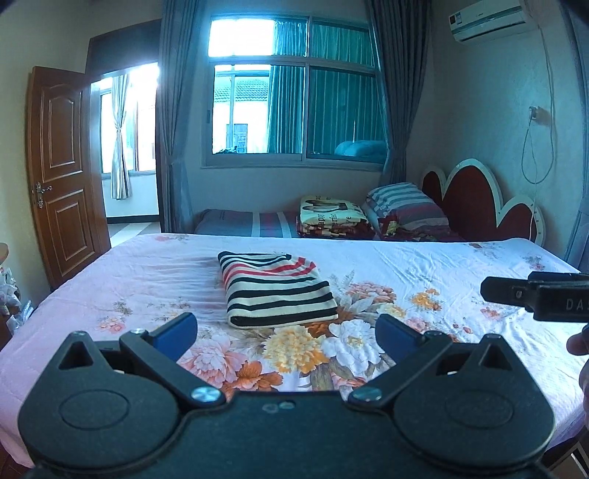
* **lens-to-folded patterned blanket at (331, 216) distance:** 1.77 m
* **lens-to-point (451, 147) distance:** 1.92 m
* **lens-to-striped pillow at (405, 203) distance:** 1.81 m
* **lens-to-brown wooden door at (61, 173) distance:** 1.63 m
